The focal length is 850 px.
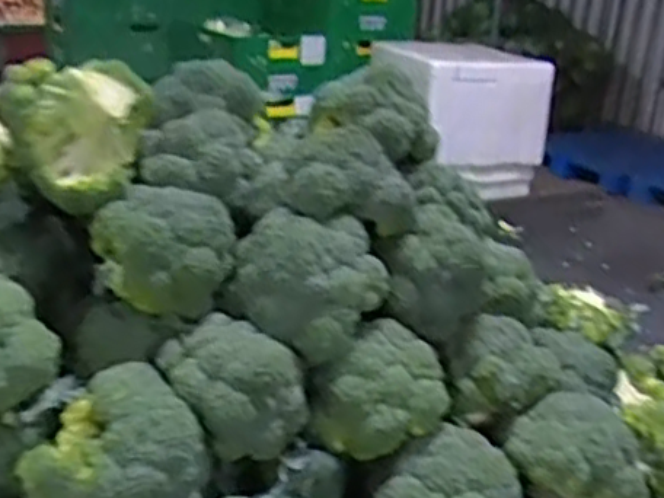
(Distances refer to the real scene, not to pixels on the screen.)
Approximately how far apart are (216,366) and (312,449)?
12.3 cm

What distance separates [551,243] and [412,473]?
108.0cm

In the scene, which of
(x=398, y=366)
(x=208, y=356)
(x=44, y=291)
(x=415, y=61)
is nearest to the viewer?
(x=208, y=356)

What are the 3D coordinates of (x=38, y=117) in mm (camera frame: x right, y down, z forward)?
(-234, -105, 684)

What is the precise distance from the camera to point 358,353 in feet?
2.281

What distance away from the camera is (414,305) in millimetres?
741

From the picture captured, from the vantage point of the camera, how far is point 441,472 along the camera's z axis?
0.684 metres

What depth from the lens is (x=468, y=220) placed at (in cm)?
86.1

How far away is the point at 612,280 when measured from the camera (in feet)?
5.402

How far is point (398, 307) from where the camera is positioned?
741 millimetres

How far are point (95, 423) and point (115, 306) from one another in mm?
123

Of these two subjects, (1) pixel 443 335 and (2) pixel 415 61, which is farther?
(2) pixel 415 61

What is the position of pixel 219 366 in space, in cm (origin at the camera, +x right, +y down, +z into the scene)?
(-8.4, 8.7, 63.7)

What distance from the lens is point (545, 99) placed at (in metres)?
2.771

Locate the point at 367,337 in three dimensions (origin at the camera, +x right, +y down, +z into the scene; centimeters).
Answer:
(3.0, 7.3, 70.9)

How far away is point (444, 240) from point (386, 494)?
217 millimetres

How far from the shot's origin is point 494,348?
767 mm

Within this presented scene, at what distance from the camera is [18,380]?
0.627 metres

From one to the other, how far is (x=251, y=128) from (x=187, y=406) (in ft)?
1.086

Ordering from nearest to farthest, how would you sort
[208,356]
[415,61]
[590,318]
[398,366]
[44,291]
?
[208,356]
[398,366]
[44,291]
[590,318]
[415,61]

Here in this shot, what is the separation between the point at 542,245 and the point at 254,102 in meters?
0.969

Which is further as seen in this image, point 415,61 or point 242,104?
point 415,61

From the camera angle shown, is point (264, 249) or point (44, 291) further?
point (44, 291)
